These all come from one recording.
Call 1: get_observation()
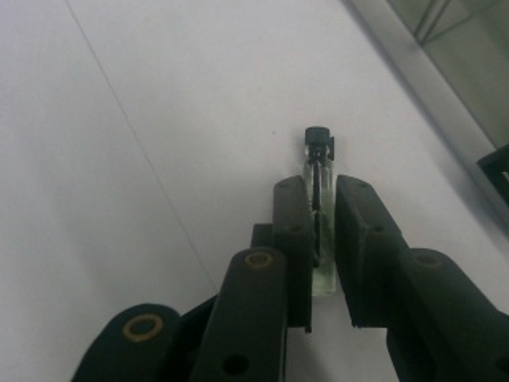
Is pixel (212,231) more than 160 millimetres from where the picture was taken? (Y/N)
N.
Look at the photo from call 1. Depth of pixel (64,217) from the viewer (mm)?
125 millimetres.
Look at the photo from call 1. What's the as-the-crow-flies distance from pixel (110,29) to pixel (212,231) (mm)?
86 millimetres.
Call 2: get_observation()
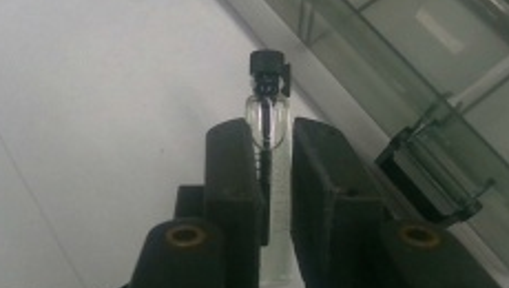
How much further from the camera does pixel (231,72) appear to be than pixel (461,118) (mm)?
52 millimetres.
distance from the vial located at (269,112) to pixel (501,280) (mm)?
94 millimetres.
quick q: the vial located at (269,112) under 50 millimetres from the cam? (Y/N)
N.
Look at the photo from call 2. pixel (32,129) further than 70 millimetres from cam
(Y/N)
Y.
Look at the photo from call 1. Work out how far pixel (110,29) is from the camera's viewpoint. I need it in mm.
134 millimetres.
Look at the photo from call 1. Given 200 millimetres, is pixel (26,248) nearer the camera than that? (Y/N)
Y.
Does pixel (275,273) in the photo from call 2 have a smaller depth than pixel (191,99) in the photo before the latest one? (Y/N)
Y.
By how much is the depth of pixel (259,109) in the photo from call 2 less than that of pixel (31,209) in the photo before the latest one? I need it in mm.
34 millimetres.
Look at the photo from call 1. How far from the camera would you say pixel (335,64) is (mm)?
121 millimetres.
